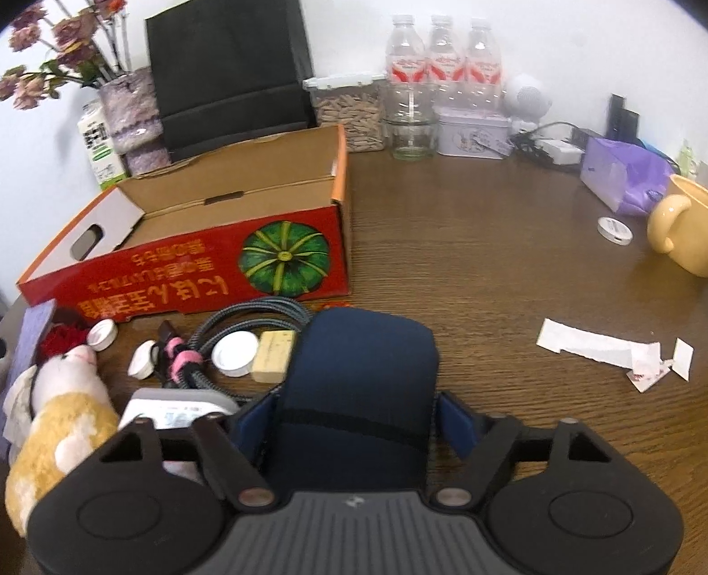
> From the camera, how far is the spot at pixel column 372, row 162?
Roughly 44.9 centimetres.
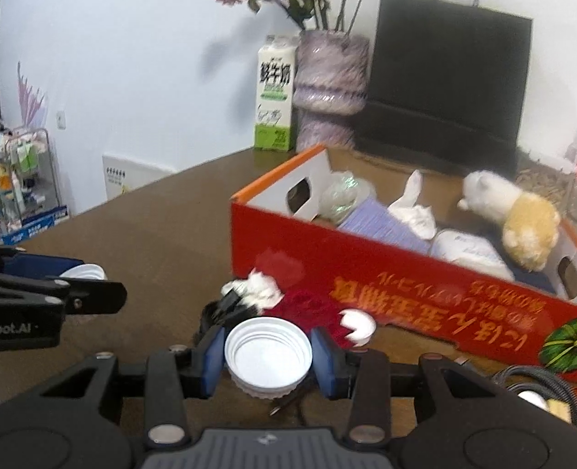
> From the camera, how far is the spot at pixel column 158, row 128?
Roughly 95.7 centimetres.
